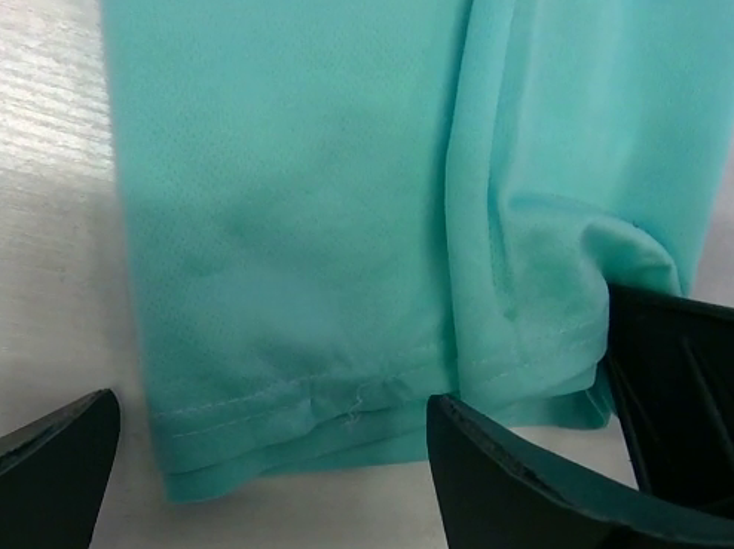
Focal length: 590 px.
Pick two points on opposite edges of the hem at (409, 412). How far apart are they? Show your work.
Actual size ≈ 13.4 cm
Edges: (159, 462), (594, 376)
Size in pixels = √((594 − 159)² + (462 − 376)²) = 443 px
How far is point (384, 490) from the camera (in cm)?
18.9
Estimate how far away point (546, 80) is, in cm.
16.5
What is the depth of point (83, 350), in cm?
14.7
